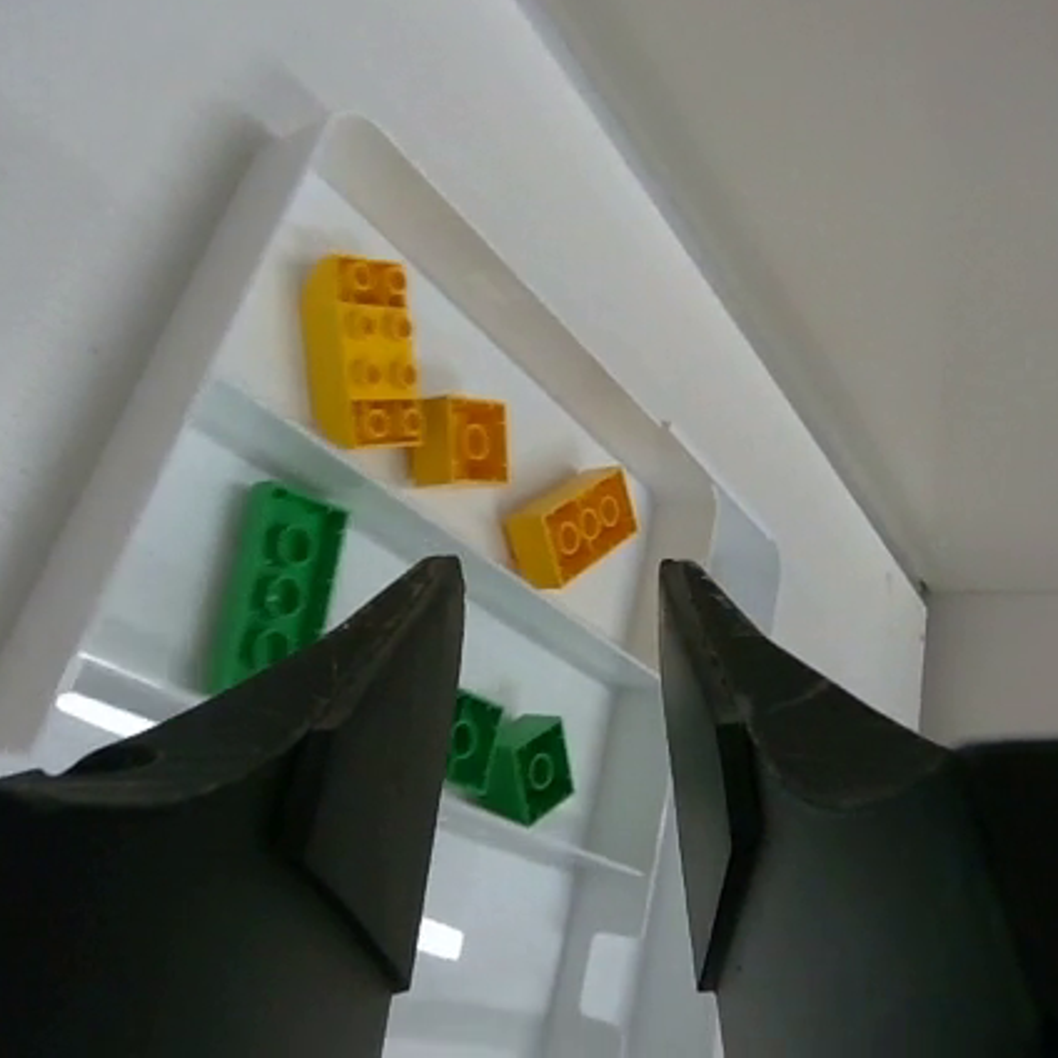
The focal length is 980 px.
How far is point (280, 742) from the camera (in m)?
0.079
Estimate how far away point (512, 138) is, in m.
0.429
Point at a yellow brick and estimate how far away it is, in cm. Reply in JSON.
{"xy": [575, 522], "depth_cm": 40.1}
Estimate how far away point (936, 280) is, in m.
0.580
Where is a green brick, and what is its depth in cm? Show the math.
Position in the image: (288, 552)
Edges: (228, 582), (328, 604)
Span in pixels = √((328 - 228)² + (604 - 582)²) = 102 px
Real span ≈ 3.2 cm
Depth = focal length · real span / span in pixels = 980 · 3.2 / 102 = 30.7 cm
